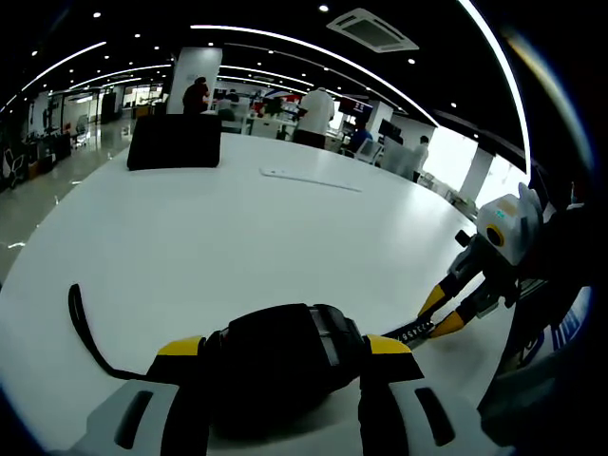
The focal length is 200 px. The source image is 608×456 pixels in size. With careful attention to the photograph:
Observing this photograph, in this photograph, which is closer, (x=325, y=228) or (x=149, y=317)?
(x=149, y=317)

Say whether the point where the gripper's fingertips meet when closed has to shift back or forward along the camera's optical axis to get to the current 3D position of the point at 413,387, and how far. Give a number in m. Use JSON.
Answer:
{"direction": "back", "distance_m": 0.067}

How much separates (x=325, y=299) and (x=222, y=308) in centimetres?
10.4

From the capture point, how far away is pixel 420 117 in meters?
4.483

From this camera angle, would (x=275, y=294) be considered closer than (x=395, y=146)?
Yes

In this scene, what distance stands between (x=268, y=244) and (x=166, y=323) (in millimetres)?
154

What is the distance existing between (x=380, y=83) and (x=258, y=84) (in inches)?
148.84

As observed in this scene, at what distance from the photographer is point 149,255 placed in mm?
181

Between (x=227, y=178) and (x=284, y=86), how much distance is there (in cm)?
673.4

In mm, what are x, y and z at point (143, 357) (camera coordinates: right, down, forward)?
(-112, 88, 102)

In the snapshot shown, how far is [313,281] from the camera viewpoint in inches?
8.71

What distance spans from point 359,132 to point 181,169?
124.08 inches

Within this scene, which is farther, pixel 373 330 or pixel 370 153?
pixel 370 153

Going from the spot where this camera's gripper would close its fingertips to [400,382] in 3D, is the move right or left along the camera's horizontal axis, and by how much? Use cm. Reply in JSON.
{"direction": "right", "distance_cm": 3.7}

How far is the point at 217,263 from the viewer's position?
7.99 inches

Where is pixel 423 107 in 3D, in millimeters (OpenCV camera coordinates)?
(3629, -3696, 3827)

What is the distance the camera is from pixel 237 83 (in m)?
4.912

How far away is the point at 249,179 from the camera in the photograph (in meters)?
0.409

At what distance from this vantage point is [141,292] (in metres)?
0.144

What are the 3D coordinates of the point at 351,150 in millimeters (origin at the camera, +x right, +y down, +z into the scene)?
(943, -1438, 2909)

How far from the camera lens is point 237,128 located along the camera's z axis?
8.453 ft

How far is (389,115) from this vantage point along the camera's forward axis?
504.3 centimetres

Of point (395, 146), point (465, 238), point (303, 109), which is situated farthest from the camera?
point (303, 109)

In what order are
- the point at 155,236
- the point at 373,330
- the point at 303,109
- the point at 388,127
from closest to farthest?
1. the point at 373,330
2. the point at 155,236
3. the point at 303,109
4. the point at 388,127

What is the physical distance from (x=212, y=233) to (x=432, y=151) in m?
6.576

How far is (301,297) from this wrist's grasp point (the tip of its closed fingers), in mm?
83

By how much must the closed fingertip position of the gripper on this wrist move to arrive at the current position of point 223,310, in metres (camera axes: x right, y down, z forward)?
(-0.064, 0.002, 0.047)
